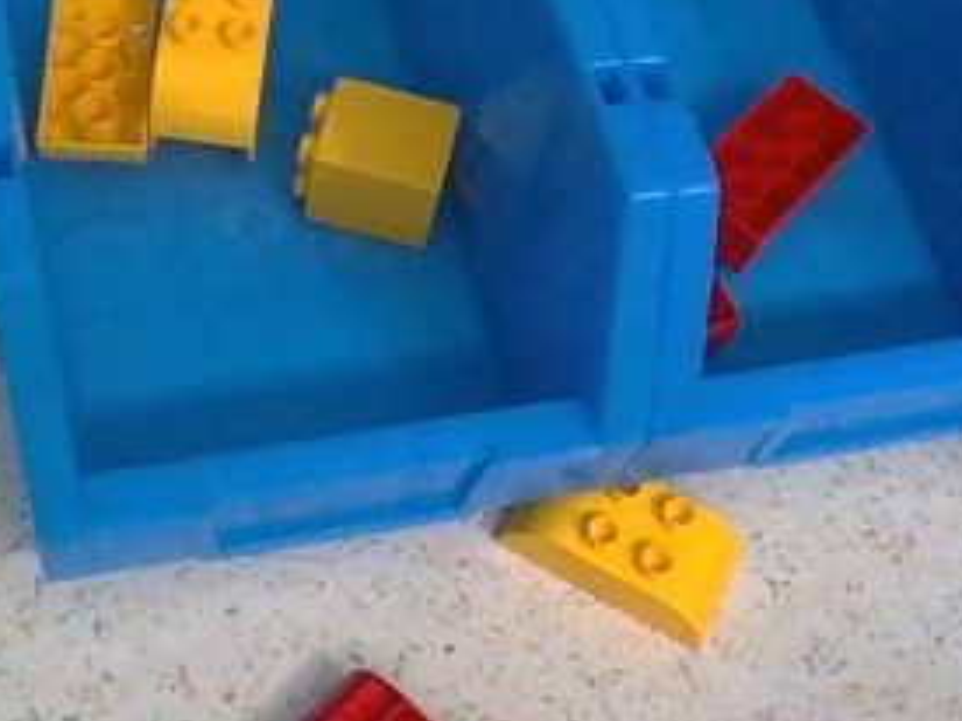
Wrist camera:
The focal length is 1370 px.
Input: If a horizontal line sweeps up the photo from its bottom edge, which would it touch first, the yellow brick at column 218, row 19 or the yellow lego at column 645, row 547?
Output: the yellow lego
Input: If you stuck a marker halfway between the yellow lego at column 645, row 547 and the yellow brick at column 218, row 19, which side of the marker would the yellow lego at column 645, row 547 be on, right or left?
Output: right
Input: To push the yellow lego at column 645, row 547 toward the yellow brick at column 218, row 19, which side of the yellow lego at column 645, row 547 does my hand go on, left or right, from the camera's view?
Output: right
